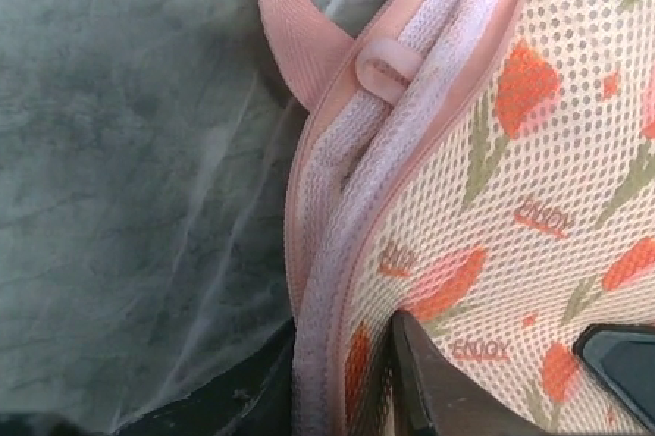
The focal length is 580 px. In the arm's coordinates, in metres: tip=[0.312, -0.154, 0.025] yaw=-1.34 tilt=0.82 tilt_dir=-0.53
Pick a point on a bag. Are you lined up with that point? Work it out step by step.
Bag: at (583, 121)
Going straight down, the gripper lands at: (355, 321)
Offset right in the image ≈ 0.058 m
Offset up in the image ≈ 0.050 m
Image right, in the arm's axes = (cos(yaw), sin(yaw)) = (cos(-1.34), sin(-1.34)) = (0.229, -0.973)
Image up, in the arm's axes = (-sin(yaw), cos(yaw)) = (0.973, 0.229)
Move = offset right × image right + offset up × image up = 0.058 × (0.229, -0.973) + 0.050 × (0.973, 0.229) = (0.062, -0.045) m
Target = tip + move = (0.312, -0.154) + (0.062, -0.045) = (0.374, -0.199) m
Length of the move = √(0.062² + (-0.045)²) = 0.077 m
Lined up (within 0.02 m)? 0.077 ≥ 0.02, so no
